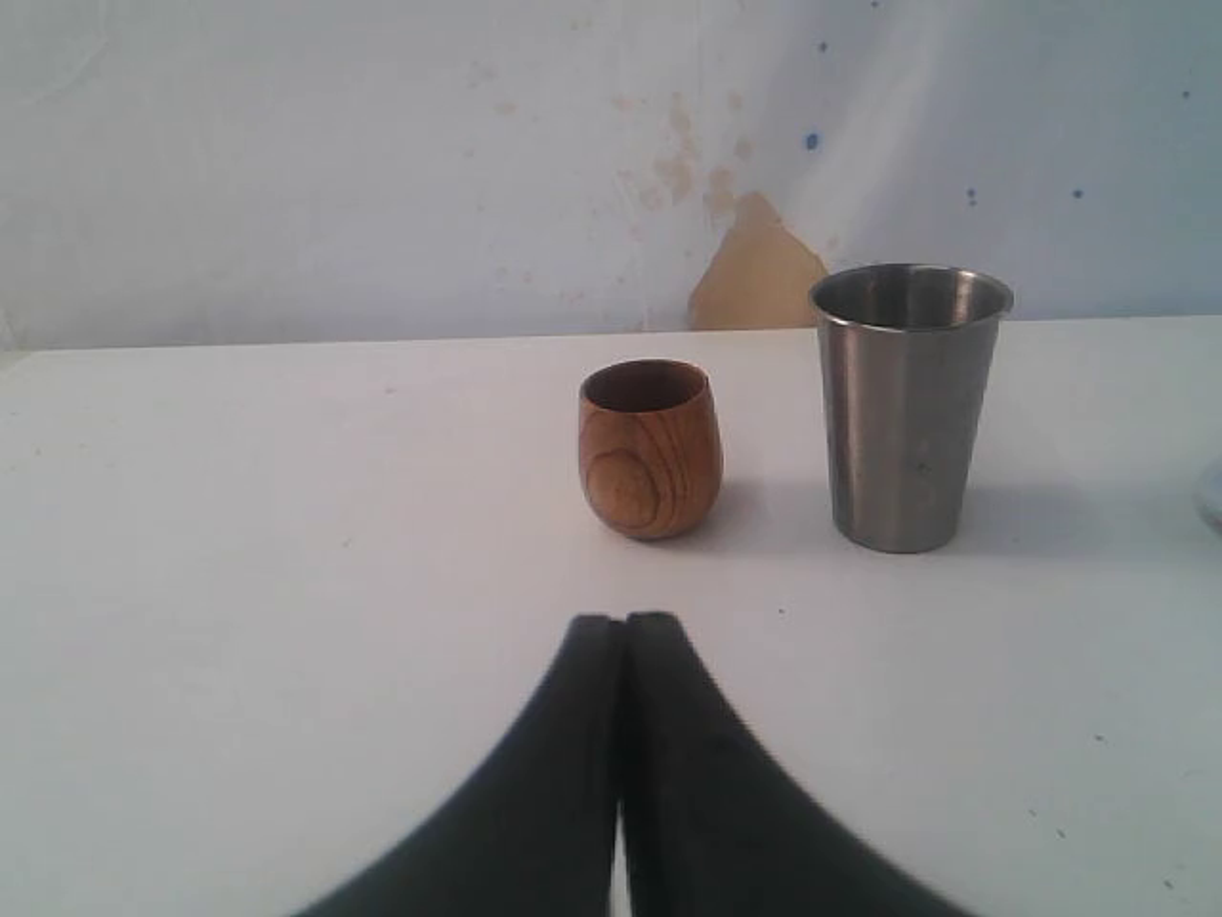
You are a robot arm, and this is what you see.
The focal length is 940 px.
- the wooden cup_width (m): 0.07
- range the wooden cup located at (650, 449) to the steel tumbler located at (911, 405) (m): 0.12
